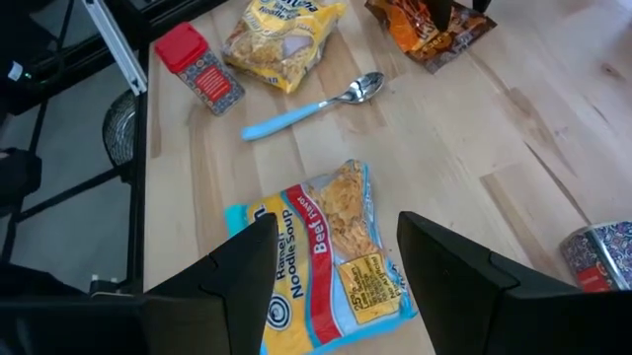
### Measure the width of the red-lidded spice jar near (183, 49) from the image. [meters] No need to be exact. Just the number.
0.04

